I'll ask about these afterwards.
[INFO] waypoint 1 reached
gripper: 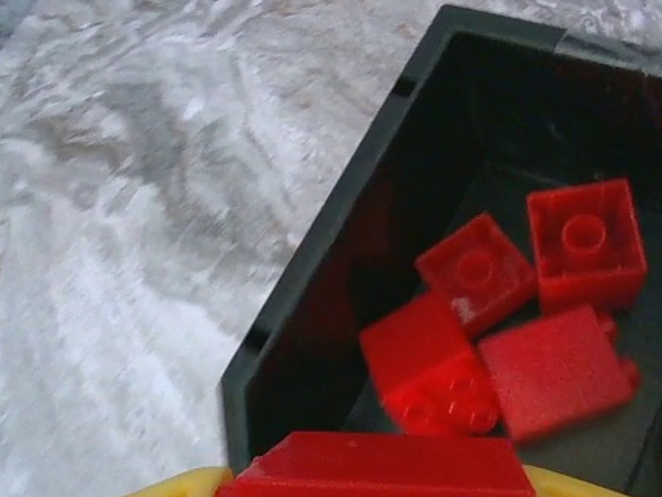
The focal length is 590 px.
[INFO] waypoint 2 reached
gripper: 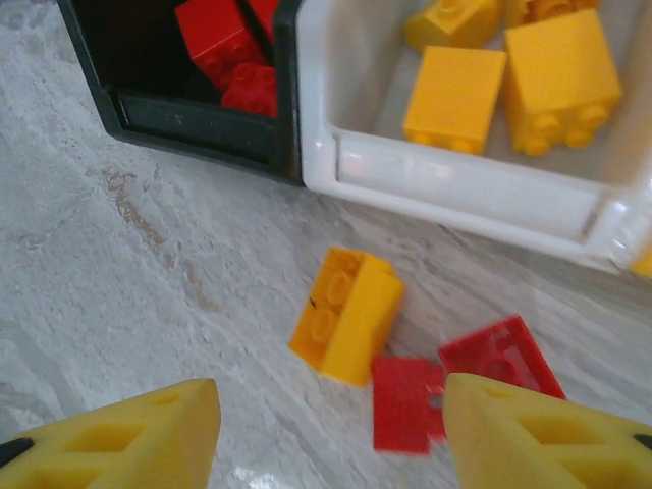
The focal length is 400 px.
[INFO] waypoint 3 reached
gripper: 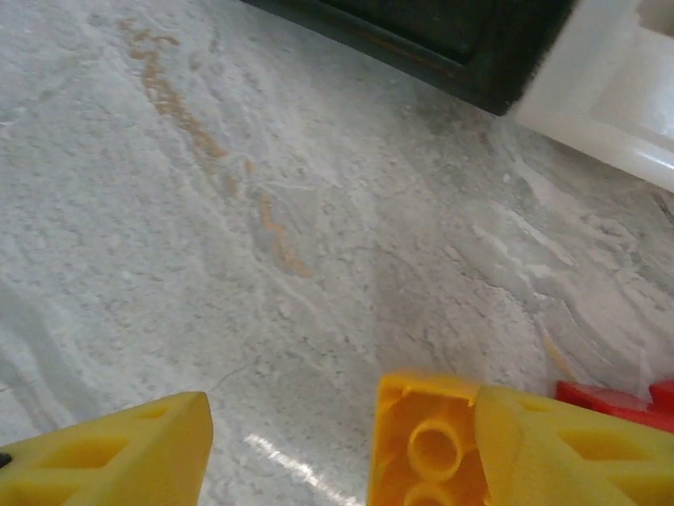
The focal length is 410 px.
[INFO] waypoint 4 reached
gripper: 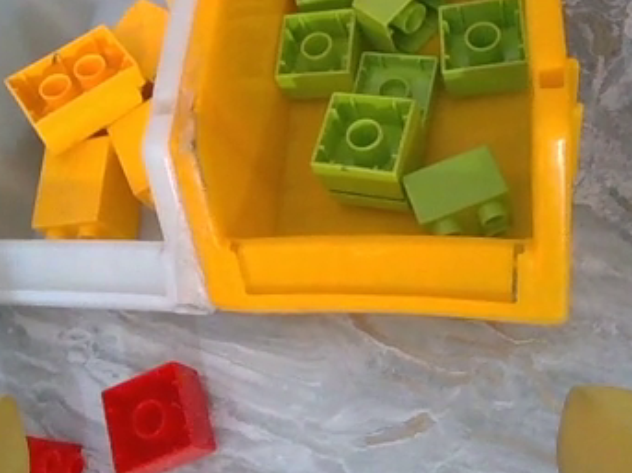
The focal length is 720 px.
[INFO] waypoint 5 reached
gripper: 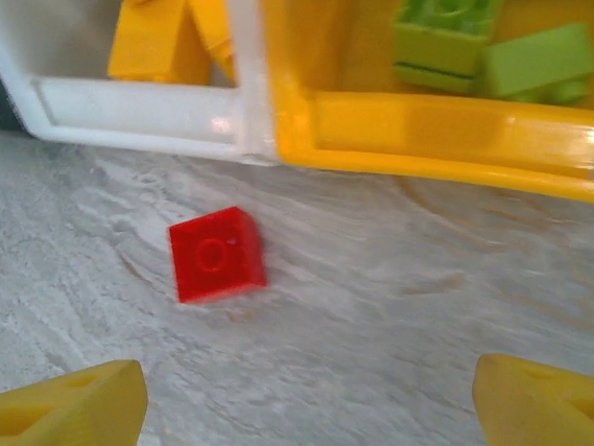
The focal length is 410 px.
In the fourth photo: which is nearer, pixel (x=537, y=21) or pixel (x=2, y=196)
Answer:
Pixel (x=537, y=21)
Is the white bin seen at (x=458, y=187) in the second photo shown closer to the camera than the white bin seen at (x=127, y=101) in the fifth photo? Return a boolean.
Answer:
True
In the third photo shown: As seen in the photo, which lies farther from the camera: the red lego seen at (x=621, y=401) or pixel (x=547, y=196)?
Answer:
Pixel (x=547, y=196)
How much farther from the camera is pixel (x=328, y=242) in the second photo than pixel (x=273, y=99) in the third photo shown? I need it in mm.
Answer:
44 mm
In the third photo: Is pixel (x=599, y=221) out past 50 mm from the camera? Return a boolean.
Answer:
True
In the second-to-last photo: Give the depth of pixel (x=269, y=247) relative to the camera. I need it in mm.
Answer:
243 mm
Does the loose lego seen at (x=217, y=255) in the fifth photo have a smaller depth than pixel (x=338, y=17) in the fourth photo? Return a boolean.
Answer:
True
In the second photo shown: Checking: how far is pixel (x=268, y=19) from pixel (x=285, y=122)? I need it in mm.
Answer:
71 mm
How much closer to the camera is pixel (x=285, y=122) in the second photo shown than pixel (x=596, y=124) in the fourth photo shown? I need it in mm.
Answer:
117 mm
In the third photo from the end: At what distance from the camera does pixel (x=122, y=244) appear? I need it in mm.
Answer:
151 mm
